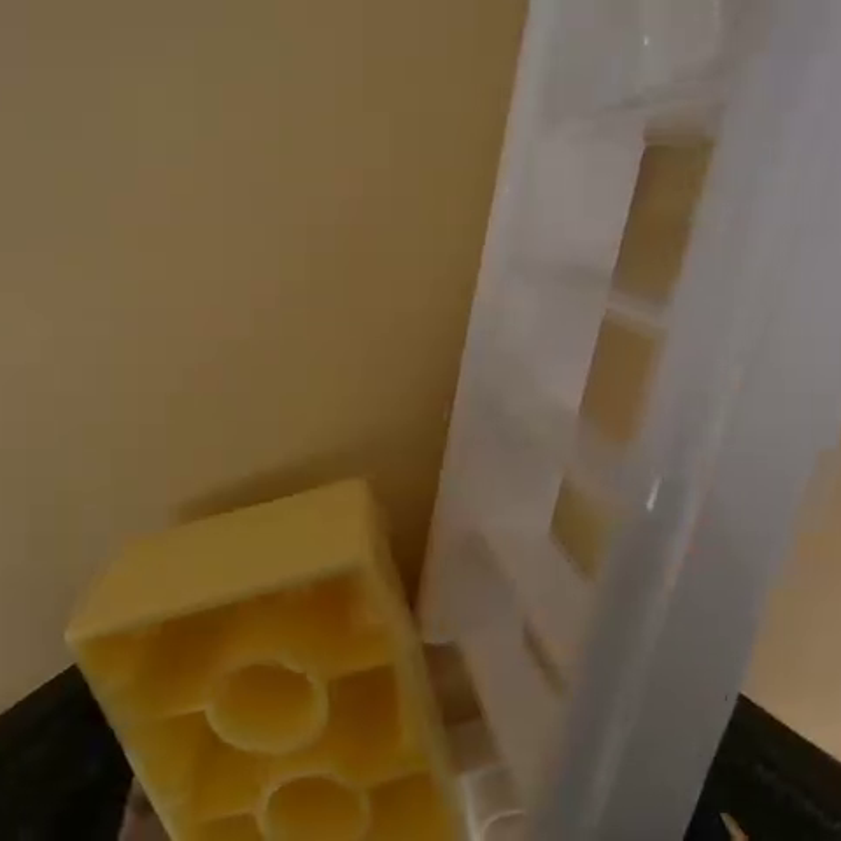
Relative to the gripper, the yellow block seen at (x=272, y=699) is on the left.
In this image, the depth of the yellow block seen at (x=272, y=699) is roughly 0.07 m.
